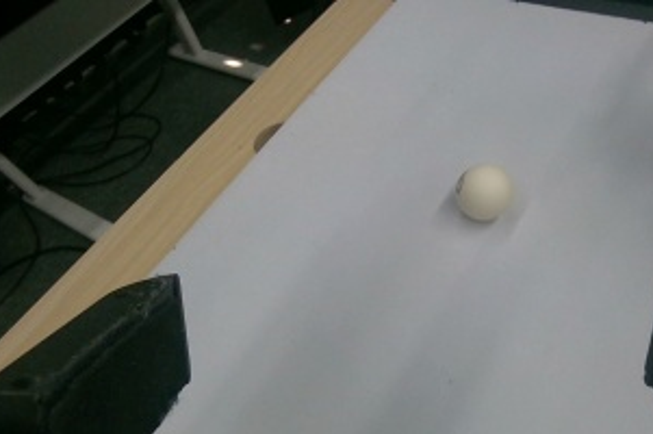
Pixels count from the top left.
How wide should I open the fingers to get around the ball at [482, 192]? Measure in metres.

0.042 metres

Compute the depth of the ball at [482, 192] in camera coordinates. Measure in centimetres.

32.2 centimetres

